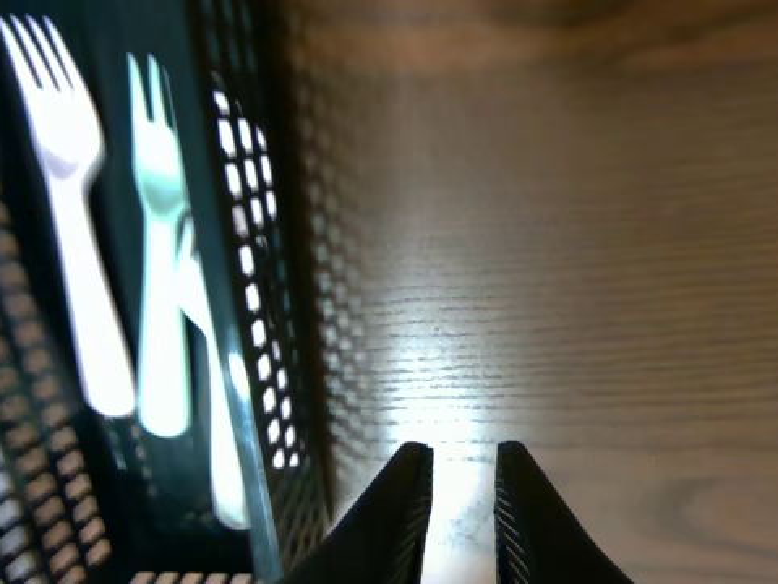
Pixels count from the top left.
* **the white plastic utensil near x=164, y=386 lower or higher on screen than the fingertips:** Higher.
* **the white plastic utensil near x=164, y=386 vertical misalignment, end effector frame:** Down 6.6 cm.
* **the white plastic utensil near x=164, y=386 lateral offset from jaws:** Left 13.4 cm.
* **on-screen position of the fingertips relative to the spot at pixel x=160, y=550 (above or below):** Above.
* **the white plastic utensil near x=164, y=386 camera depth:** 23.5 cm.
